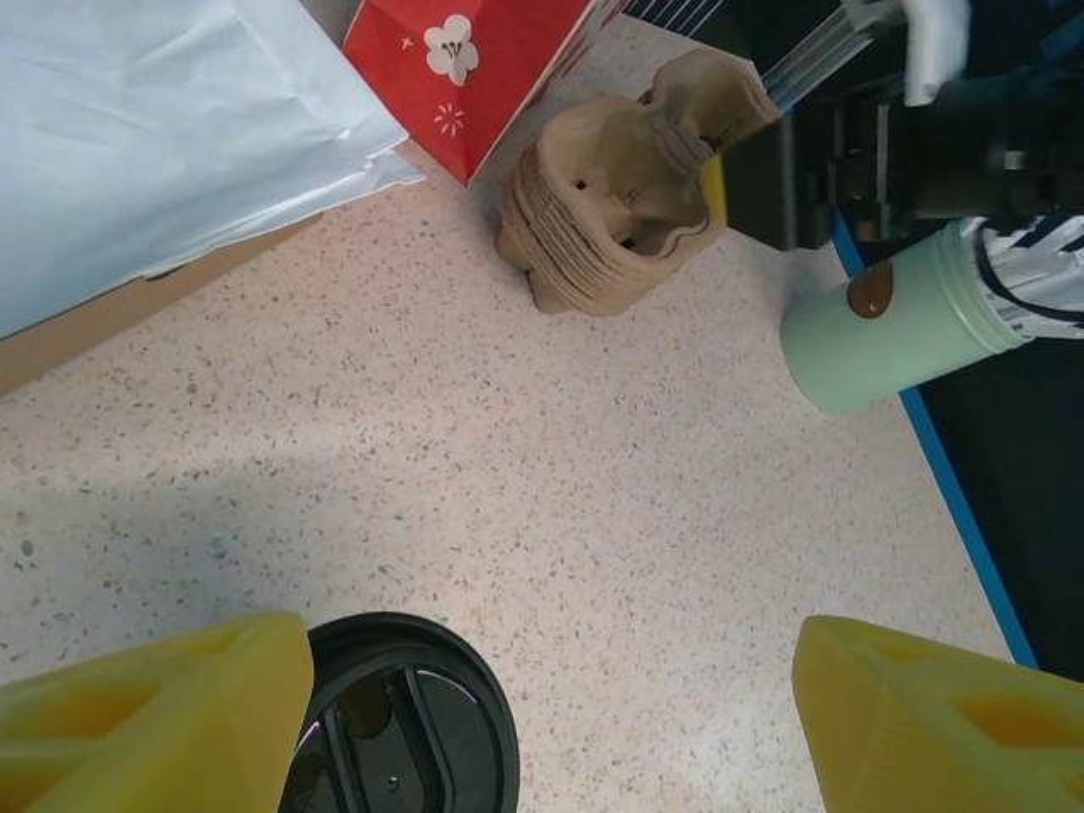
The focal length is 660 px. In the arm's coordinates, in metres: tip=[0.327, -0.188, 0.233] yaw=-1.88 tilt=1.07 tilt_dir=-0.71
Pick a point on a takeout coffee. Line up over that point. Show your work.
Takeout coffee: at (398, 720)
Where the gripper would land: (330, 684)
Offset right in the image ~ 0.022 m
Offset up in the image ~ -0.008 m
Image right, in the arm's axes = (cos(yaw), sin(yaw)) = (cos(-1.88), sin(-1.88)) = (-0.304, -0.953)
Image up, in the arm's axes = (-sin(yaw), cos(yaw)) = (0.953, -0.304)
Move = offset right * image right + offset up * image up = 0.022 * (-0.304, -0.953) + (-0.008) * (0.953, -0.304) = (-0.014, -0.019) m
Target = tip + move = (0.327, -0.188) + (-0.014, -0.019) = (0.313, -0.207) m
Distance to move = sqrt((-0.014)**2 + (-0.019)**2) = 0.024 m
Lined up before moving (within 0.02 m)? 0.024 >= 0.02, so no
